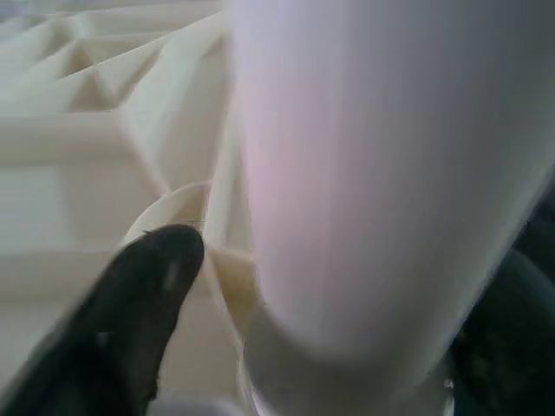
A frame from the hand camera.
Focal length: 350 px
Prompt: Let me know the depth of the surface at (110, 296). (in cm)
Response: 6.3 cm

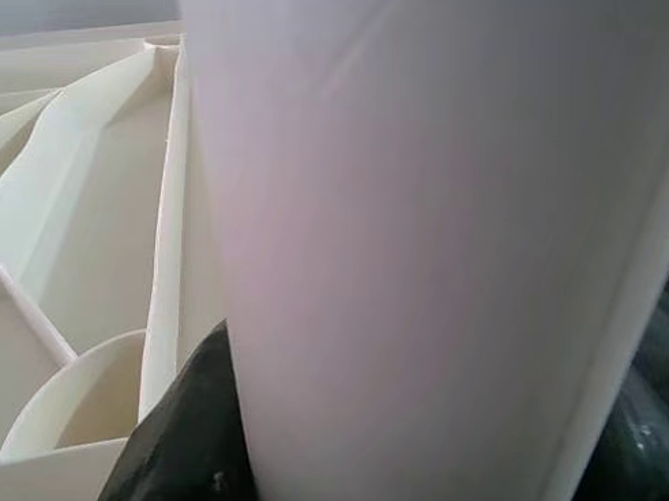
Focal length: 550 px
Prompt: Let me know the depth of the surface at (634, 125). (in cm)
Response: 4.6 cm

